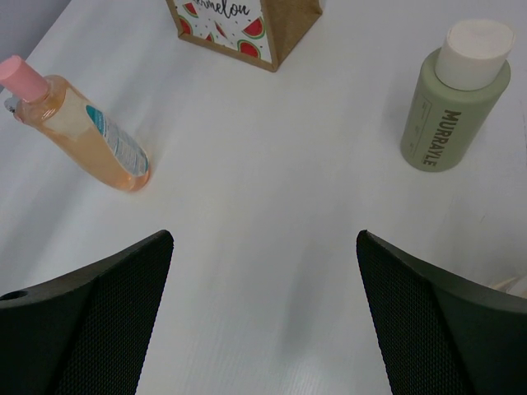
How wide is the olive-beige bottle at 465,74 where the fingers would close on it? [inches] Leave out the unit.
2.7

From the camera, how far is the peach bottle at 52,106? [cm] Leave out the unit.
31.6

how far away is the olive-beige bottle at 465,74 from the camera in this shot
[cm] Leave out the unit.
25.1

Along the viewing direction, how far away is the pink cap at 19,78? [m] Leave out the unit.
0.292

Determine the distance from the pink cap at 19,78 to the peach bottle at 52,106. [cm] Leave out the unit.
3.3

